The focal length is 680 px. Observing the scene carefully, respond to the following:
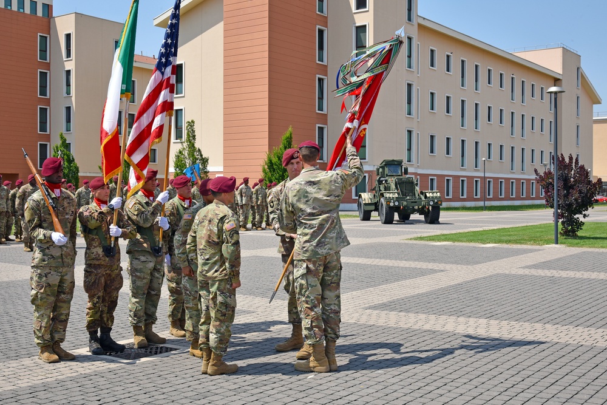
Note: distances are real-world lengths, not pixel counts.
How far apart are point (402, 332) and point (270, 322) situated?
70.4 inches

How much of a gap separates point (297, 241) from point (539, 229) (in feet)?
72.5

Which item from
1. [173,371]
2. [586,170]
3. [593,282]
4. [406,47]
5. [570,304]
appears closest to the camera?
[173,371]

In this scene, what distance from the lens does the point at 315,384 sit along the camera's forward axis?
6.08 m

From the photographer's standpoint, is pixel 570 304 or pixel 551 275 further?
pixel 551 275

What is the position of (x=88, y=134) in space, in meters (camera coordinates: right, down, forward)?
(-17.71, -5.61, 56.34)

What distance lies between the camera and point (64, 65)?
55.7m

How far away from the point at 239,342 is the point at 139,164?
2.47m

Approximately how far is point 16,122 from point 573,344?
5437 cm

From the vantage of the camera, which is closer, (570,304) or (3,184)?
(570,304)

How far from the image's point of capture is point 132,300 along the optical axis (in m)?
7.56

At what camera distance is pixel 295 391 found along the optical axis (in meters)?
5.85

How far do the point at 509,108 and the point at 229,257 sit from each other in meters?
65.2

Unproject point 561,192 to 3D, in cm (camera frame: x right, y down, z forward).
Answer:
(822, -33, 2177)

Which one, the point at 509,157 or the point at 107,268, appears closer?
the point at 107,268

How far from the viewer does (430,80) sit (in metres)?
54.6

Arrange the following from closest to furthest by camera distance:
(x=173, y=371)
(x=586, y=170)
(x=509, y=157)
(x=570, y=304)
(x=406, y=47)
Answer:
(x=173, y=371), (x=570, y=304), (x=586, y=170), (x=406, y=47), (x=509, y=157)

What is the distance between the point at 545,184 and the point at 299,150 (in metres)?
17.1

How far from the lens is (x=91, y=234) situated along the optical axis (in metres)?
7.38

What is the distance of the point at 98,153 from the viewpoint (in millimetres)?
57500

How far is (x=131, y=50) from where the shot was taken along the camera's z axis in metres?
8.62

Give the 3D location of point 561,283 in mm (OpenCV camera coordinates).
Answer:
(4654, 1458, 12328)

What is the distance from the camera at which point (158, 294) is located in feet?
25.5
